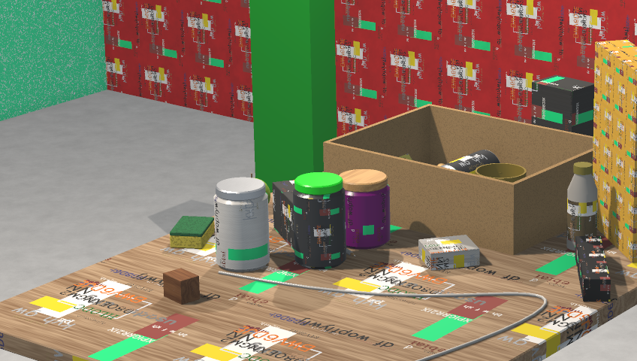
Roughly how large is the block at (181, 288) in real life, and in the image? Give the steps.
True span: about 5.9 cm
Edge pixels: (180, 268), (182, 304)
Span in pixels = sqrt((182 - 180)^2 + (304 - 268)^2) = 36 px
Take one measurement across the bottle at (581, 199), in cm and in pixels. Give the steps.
True span: about 12.1 cm
Edge pixels: (581, 235), (583, 162)
Span in pixels = sqrt((583 - 581)^2 + (235 - 162)^2) = 73 px
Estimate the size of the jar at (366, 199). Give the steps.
True span: about 13.3 cm
Edge pixels: (363, 169), (371, 248)
Span in pixels = sqrt((371 - 363)^2 + (248 - 169)^2) = 79 px
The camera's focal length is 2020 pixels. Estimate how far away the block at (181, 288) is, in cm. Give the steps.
Distance = focal length * true span / span in pixels = 2020 * 5.9 / 36 = 331.1 cm
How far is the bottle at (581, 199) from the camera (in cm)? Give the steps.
Distance = focal length * true span / span in pixels = 2020 * 12.1 / 73 = 334.8 cm
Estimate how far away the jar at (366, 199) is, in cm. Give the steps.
Distance = focal length * true span / span in pixels = 2020 * 13.3 / 79 = 340.1 cm
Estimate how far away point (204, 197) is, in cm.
606.3
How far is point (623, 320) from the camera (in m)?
5.05
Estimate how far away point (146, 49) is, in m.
7.08
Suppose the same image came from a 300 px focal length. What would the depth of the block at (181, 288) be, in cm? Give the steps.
Distance = focal length * true span / span in pixels = 300 * 5.9 / 36 = 49.2 cm
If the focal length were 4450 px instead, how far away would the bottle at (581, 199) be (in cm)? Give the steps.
Distance = focal length * true span / span in pixels = 4450 * 12.1 / 73 = 737.6 cm
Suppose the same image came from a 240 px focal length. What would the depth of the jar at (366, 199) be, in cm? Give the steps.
Distance = focal length * true span / span in pixels = 240 * 13.3 / 79 = 40.4 cm
